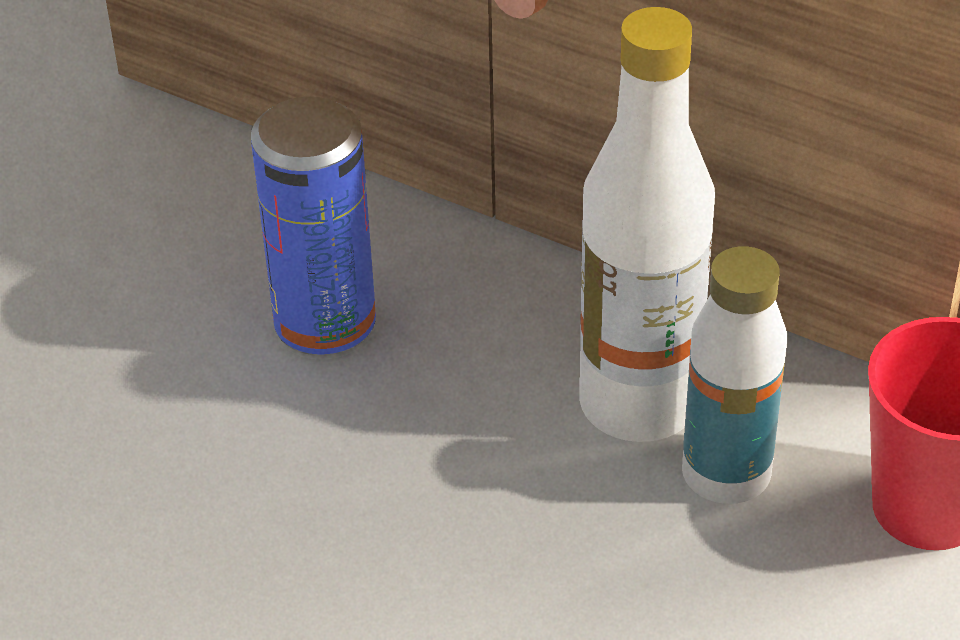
Need the farther of the spot at (462, 67) and the spot at (907, 449) from the camera.

spot at (462, 67)

Give me the range from the camera to the bottle located at (645, 240). [m] Number only.

0.964

Calculate the distance from the bottle located at (645, 240) to the can located at (315, 224). [m] Number only.

0.170

What's the depth of the spot at (479, 129) in this frame (m)? Number only.

1.133

